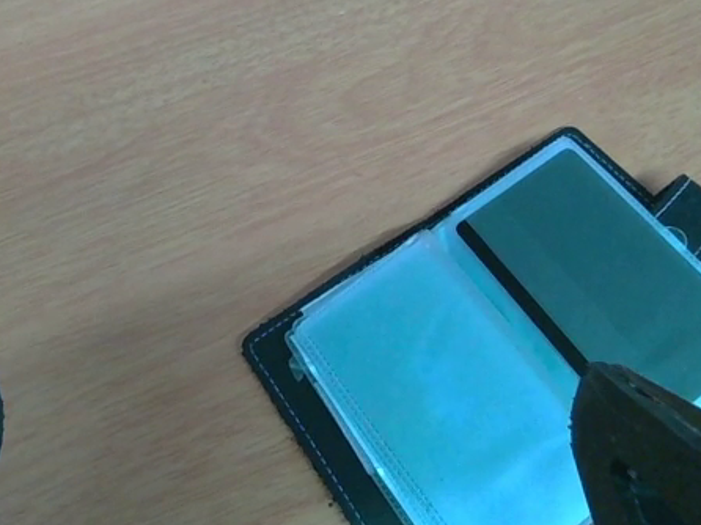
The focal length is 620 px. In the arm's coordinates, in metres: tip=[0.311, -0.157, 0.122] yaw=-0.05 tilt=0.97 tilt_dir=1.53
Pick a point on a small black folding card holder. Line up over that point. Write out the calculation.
Small black folding card holder: pixel (684, 208)
Going straight down, the gripper lands at: (290, 463)
Error right in the image ≈ 0.136 m
Error up in the image ≈ 0.080 m
Image right, in the arm's axes = (cos(yaw), sin(yaw)) = (cos(-0.05), sin(-0.05)) = (0.999, -0.050)
Image up, in the arm's axes = (-sin(yaw), cos(yaw)) = (0.050, 0.999)
Move = error right × image right + error up × image up = 0.136 × (0.999, -0.050) + 0.080 × (0.050, 0.999) = (0.140, 0.073) m
Goal = tip + move = (0.311, -0.157) + (0.140, 0.073) = (0.451, -0.084) m
Distance to move = √(0.140² + 0.073²) = 0.158 m
Lined up before the move (within 0.02 m)? 0.158 ≥ 0.02, so no
